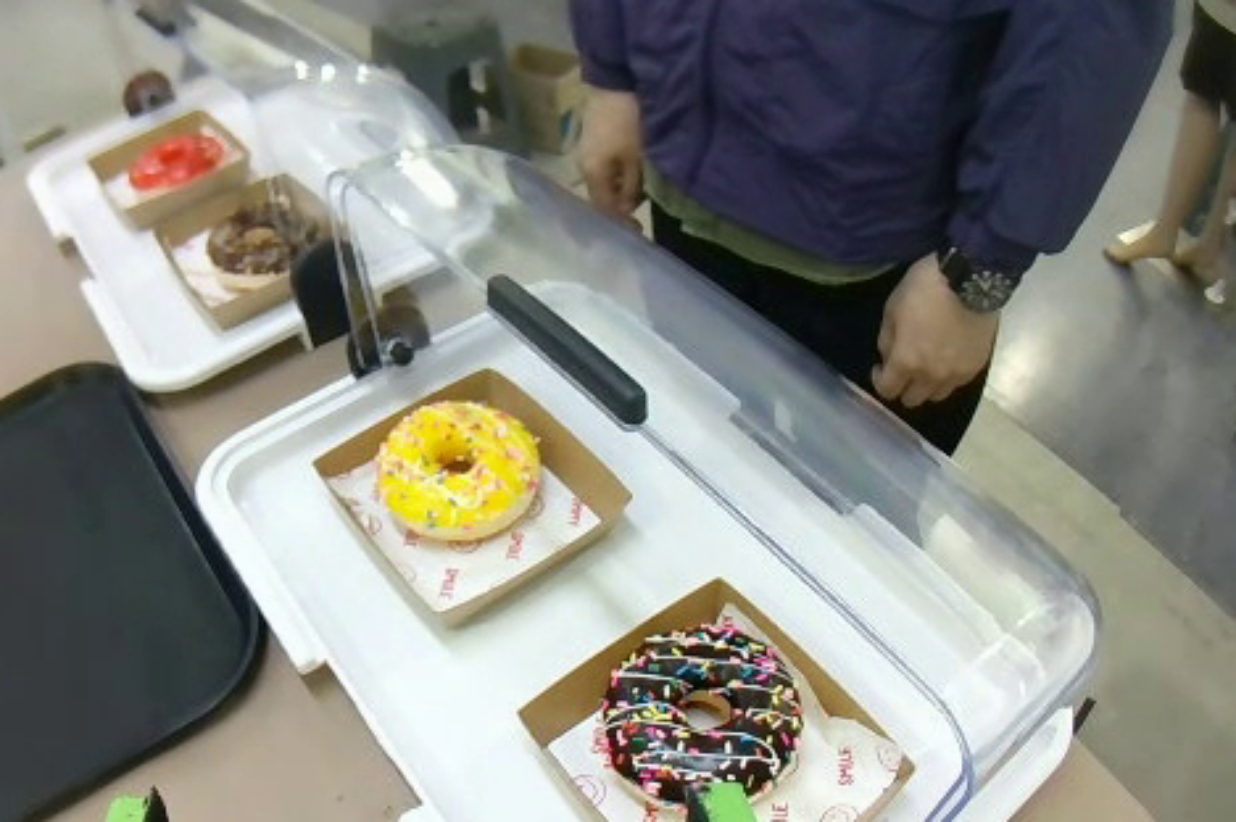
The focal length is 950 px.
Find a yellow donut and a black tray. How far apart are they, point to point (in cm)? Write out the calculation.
Yellow donut: at (462, 462), depth ≈ 55.2 cm
Black tray: at (46, 615), depth ≈ 54.5 cm
Difference in the image plane ≈ 27.5 cm
Depth difference = 55.2 − 54.5 = 0.7 cm
Straight-line distance = √(difference in the image plane² + depth difference²) = √(27.5² + 0.7²) = 27.5 cm
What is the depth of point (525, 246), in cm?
42.6
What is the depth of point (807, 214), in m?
0.654
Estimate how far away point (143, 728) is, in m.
0.489
